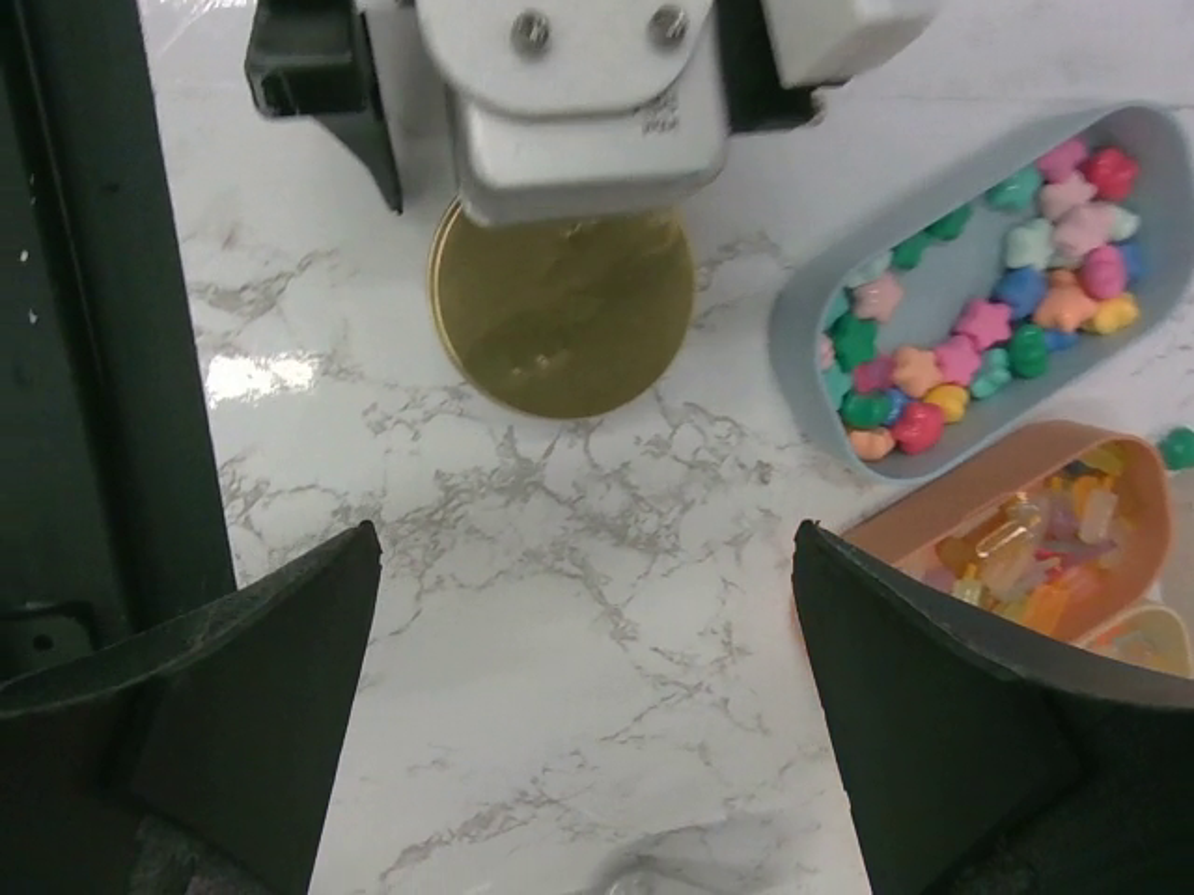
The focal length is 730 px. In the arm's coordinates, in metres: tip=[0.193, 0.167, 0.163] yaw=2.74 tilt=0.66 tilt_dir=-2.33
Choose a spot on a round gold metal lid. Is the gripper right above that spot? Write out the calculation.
Round gold metal lid: at (562, 317)
Going straight down, the gripper lands at: (482, 407)
Error right in the picture: about 0.016 m
Error up in the picture: about 0.041 m
Picture right, in the arm's axes = (cos(yaw), sin(yaw)) = (cos(2.74), sin(2.74)) = (-0.920, 0.391)
Picture up, in the arm's axes = (-sin(yaw), cos(yaw)) = (-0.391, -0.920)
Move = error right * picture right + error up * picture up = 0.016 * (-0.920, 0.391) + 0.041 * (-0.391, -0.920) = (-0.031, -0.031) m
Goal = tip + move = (0.193, 0.167) + (-0.031, -0.031) = (0.162, 0.136) m
Distance to move = sqrt((-0.031)^2 + (-0.031)^2) = 0.044 m
Lined up (within 0.02 m)? 0.044 >= 0.02, so no
